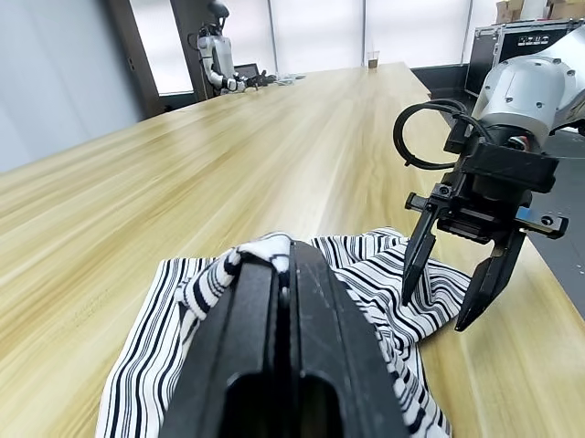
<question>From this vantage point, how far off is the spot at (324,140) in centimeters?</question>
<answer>71.7</answer>
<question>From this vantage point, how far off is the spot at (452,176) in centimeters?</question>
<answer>20.7</answer>
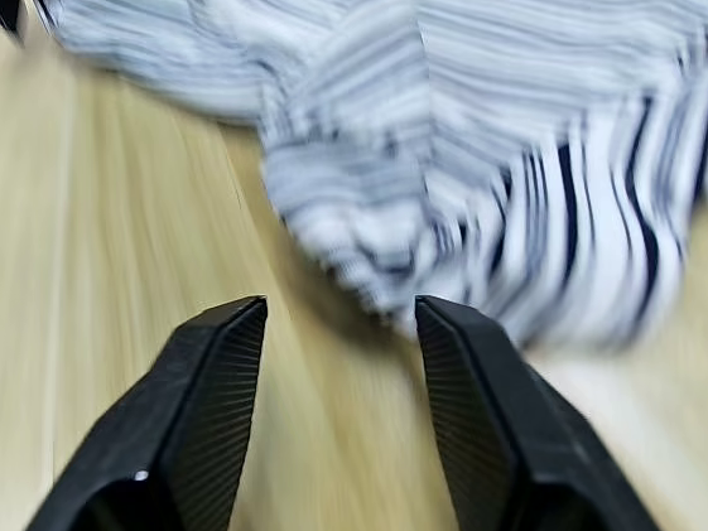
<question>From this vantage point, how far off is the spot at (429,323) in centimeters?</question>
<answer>9.1</answer>
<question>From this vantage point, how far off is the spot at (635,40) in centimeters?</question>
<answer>16.5</answer>
